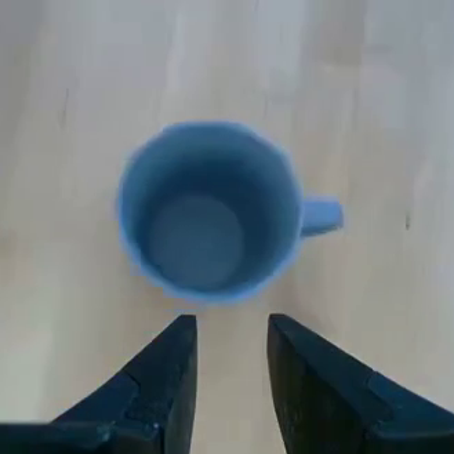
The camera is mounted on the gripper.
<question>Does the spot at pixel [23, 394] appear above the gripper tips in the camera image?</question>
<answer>no</answer>
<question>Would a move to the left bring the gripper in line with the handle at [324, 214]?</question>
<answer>no</answer>
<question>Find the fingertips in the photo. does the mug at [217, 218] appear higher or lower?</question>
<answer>higher</answer>
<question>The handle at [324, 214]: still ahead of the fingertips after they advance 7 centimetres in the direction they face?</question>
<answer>yes</answer>
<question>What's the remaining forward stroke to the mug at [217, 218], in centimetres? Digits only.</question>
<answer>20</answer>
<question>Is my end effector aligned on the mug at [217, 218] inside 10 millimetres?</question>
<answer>no</answer>
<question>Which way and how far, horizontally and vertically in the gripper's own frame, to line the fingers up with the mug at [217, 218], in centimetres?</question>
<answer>right: 1, down: 3</answer>
